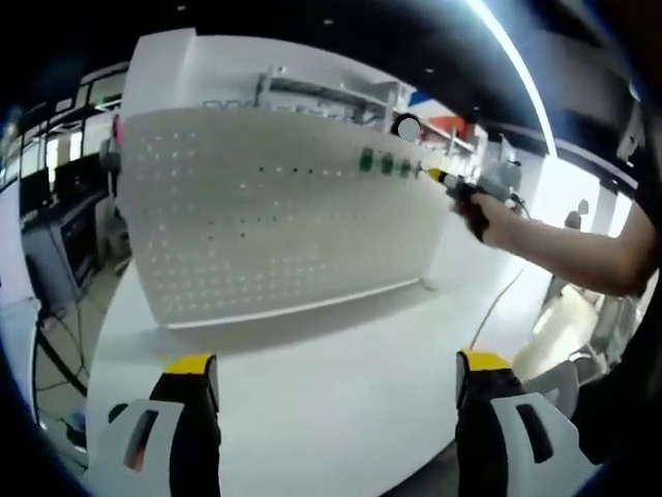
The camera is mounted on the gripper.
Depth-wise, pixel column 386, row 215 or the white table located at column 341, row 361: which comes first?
white table located at column 341, row 361
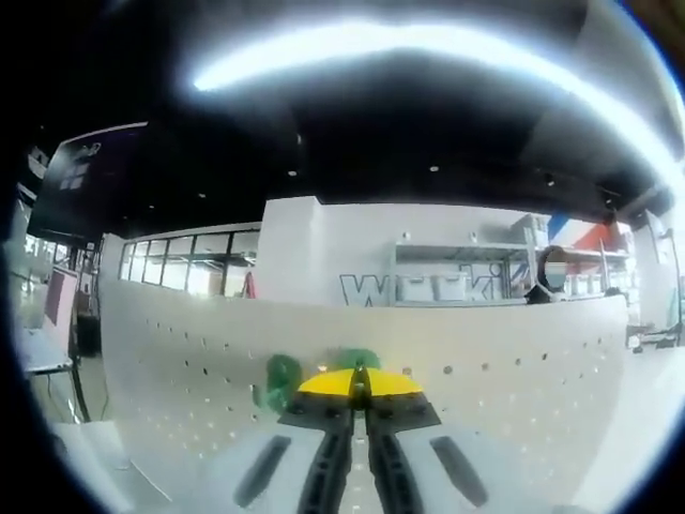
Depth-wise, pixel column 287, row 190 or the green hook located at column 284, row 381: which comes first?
green hook located at column 284, row 381
